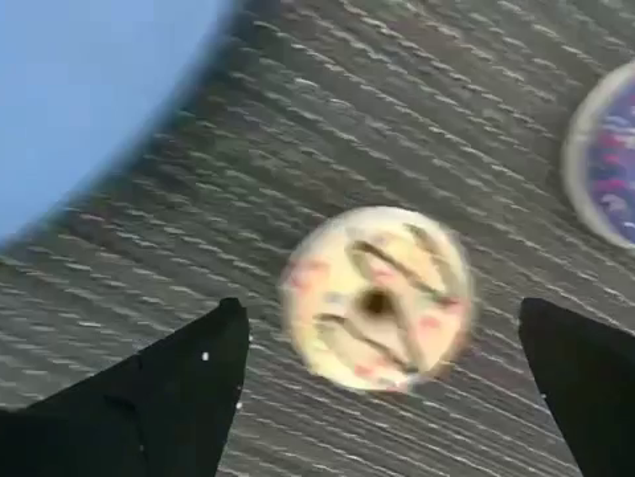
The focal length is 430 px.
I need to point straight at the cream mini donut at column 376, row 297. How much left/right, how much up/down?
0.1 inches left, 0.2 inches up
